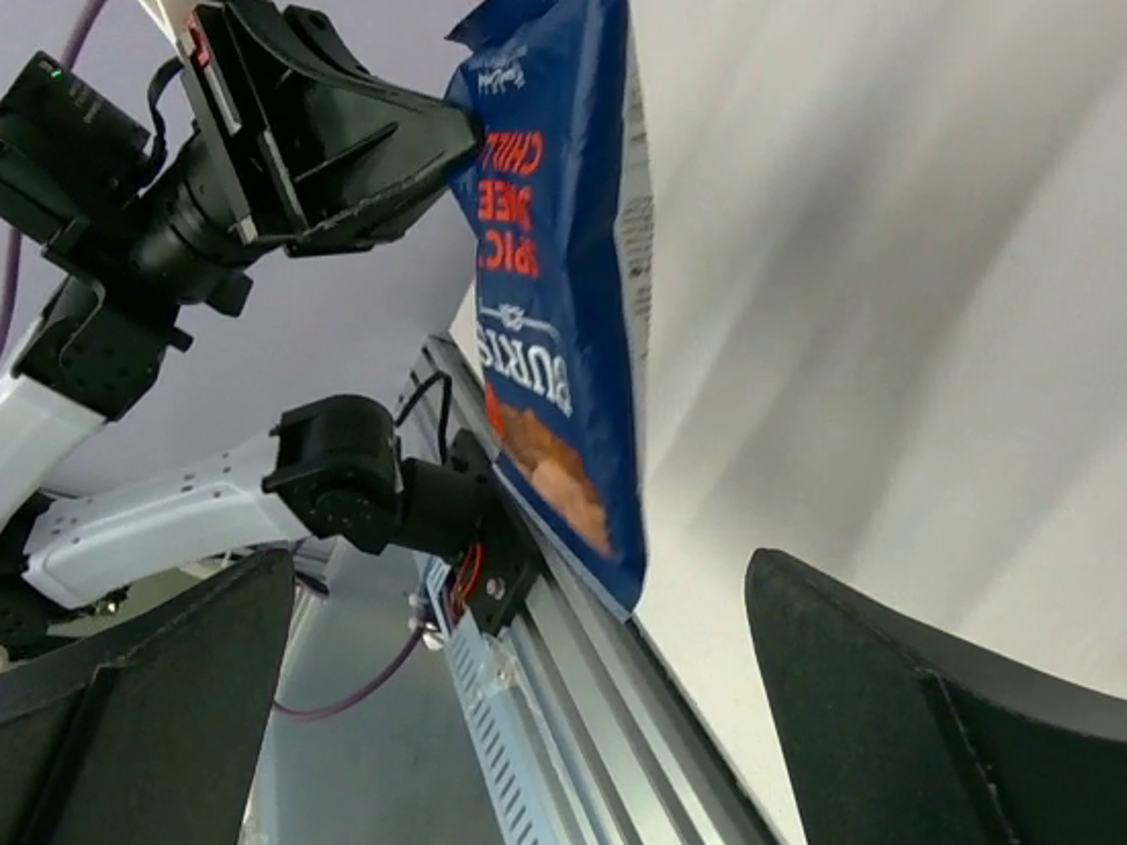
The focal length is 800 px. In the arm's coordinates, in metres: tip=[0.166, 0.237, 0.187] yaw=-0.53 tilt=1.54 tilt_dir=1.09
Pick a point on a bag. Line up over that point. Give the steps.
Bag: pixel (555, 197)
Where the gripper would land: (1052, 725)
Gap right in the picture: about 0.000 m
Gap up in the picture: about 0.122 m
Picture right, in the arm's axes = (cos(yaw), sin(yaw)) = (cos(-0.53), sin(-0.53)) = (0.863, -0.506)
Picture up, in the arm's axes = (-sin(yaw), cos(yaw)) = (0.506, 0.863)
Move = gap right * picture right + gap up * picture up = 0.000 * (0.863, -0.506) + 0.122 * (0.506, 0.863) = (0.062, 0.105) m
Goal = tip + move = (0.166, 0.237) + (0.062, 0.105) = (0.228, 0.342) m
Distance to move = sqrt(0.062^2 + 0.105^2) = 0.122 m
Lined up to begin with (within 0.02 m)? 0.122 >= 0.02, so no
